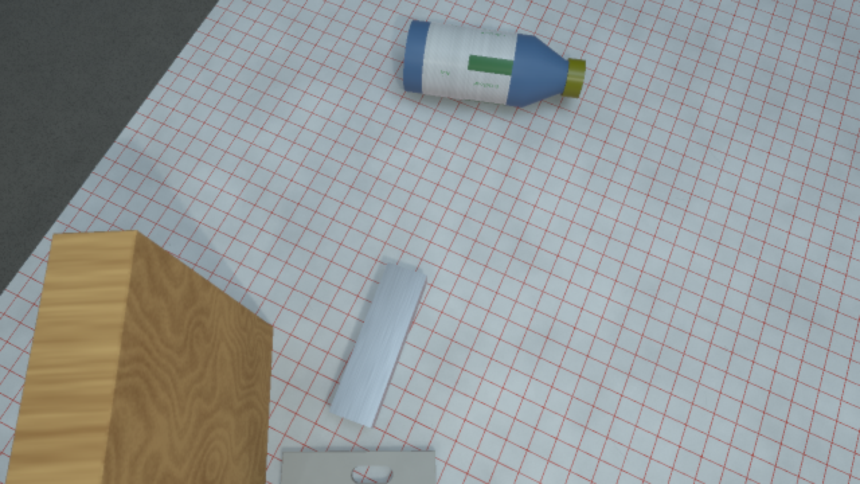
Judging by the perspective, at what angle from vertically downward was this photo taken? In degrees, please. 20
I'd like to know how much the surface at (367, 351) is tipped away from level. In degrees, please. 0
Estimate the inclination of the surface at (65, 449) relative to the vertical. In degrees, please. 90
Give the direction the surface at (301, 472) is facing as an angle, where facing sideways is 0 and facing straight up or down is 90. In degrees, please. 90
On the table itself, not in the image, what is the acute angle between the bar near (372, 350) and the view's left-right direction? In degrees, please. 71
